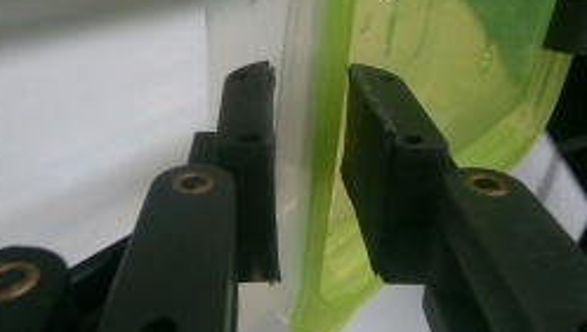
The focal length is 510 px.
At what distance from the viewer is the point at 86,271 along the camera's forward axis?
6.7 cm

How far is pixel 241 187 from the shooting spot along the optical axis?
83mm

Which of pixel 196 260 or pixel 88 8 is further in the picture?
pixel 88 8

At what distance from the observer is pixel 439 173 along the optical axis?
82 millimetres

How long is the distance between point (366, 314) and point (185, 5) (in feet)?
0.569

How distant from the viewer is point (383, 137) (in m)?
0.086

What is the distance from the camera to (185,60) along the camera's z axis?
0.762 ft

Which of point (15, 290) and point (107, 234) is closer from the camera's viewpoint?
point (15, 290)

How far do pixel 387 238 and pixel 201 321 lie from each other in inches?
1.72

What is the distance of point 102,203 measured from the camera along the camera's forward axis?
187 millimetres

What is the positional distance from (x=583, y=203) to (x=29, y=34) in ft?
1.493

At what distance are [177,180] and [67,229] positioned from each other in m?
0.120

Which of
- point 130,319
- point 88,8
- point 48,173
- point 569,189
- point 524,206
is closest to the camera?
point 130,319

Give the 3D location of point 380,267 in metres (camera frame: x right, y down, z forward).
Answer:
(0.015, 0.017, 0.091)

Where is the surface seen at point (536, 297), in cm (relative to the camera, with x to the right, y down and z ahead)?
(2.6, 1.4, 5.6)

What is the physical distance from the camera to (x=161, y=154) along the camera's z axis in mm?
210

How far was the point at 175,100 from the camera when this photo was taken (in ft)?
0.730

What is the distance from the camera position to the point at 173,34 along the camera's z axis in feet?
0.763

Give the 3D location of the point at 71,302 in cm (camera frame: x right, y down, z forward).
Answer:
(-2.6, 1.6, 6.1)

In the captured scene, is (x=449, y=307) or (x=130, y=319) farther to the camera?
(x=449, y=307)

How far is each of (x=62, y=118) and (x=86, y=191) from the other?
0.095 feet

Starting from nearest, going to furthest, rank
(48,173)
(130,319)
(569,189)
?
1. (130,319)
2. (48,173)
3. (569,189)

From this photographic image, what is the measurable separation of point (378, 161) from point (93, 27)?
16.4 centimetres
